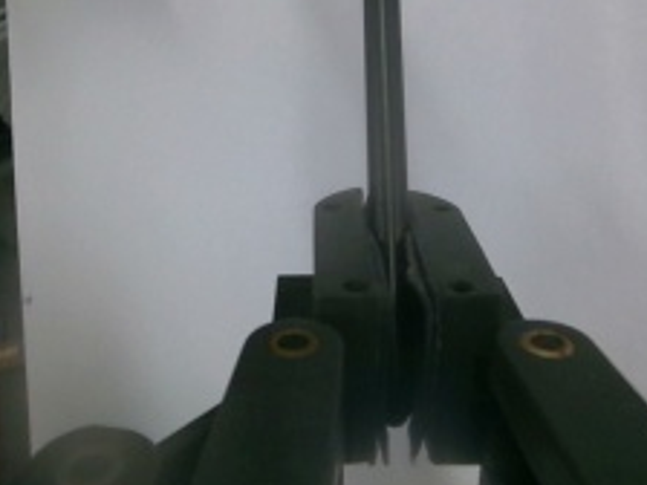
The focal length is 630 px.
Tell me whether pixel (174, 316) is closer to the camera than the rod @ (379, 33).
no
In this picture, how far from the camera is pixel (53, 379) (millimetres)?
183
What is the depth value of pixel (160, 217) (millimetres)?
195
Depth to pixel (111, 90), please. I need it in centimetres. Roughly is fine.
22
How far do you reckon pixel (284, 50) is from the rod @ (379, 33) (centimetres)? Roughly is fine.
8
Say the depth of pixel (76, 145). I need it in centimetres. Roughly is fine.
22
